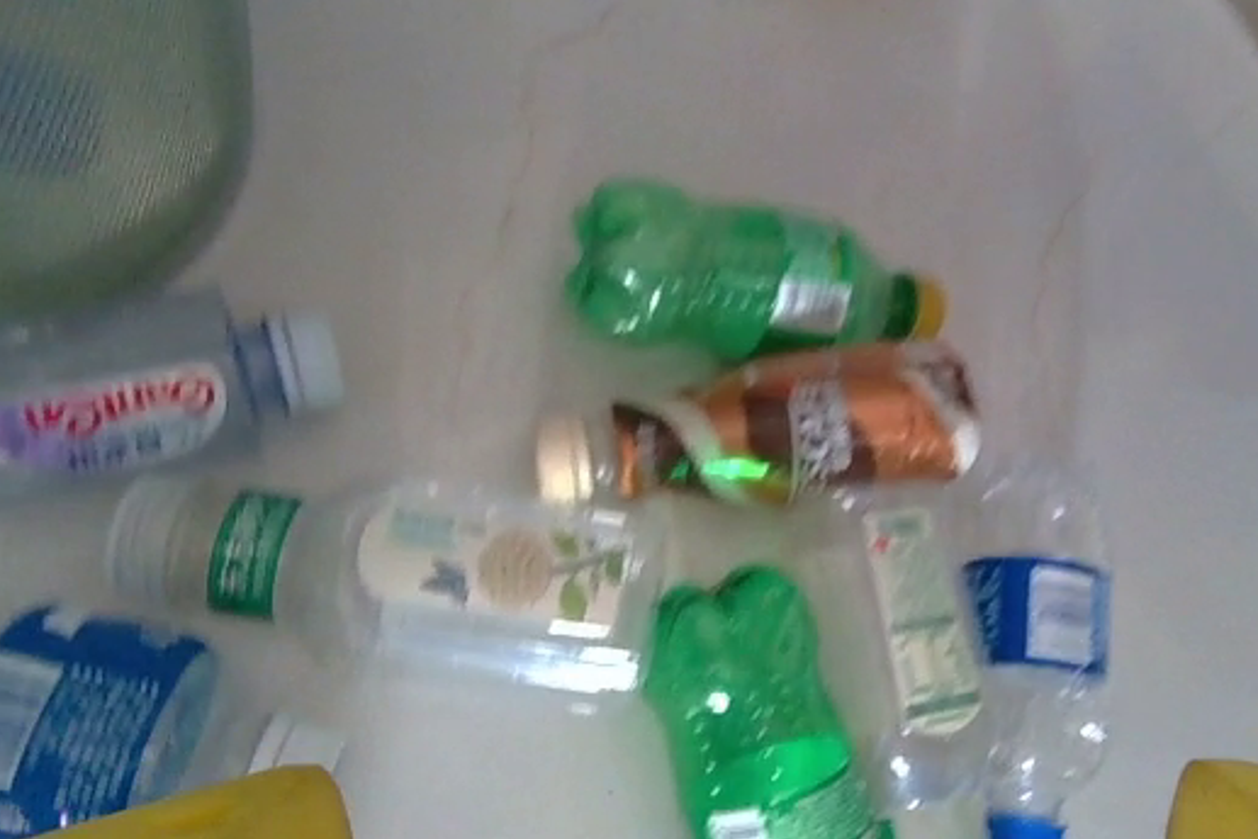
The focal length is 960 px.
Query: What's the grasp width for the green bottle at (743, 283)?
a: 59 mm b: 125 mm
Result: a
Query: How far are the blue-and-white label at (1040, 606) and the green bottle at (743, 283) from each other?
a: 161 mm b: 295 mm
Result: a
